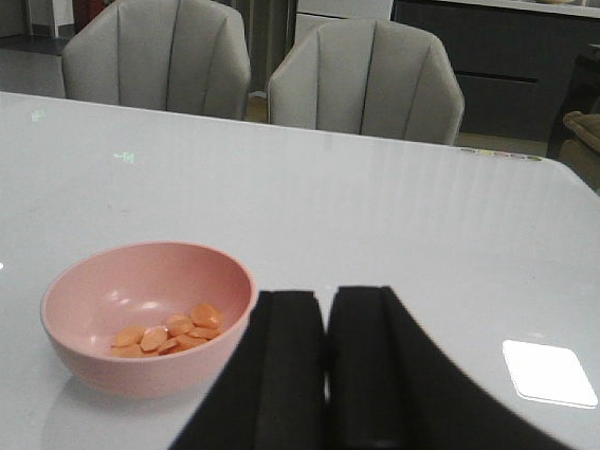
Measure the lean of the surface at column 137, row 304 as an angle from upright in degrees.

42

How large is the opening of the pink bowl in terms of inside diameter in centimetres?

13.2

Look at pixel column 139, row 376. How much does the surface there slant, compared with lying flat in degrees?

74

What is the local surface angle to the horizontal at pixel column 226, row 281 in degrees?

76

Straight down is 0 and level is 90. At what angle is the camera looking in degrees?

63

